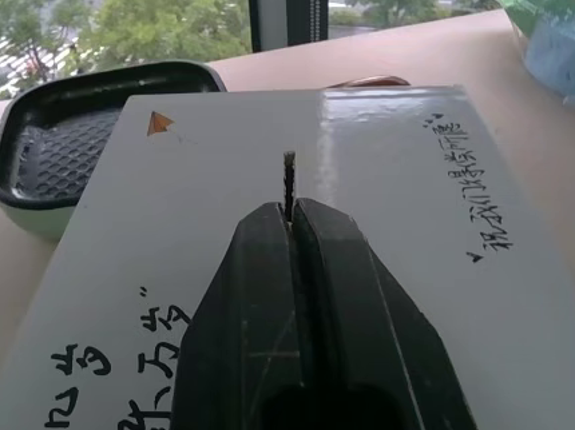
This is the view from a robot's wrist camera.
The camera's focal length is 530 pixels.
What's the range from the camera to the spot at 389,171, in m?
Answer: about 0.151 m
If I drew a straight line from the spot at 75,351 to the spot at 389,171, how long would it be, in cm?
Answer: about 9.4 cm
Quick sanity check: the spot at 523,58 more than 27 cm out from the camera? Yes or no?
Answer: yes
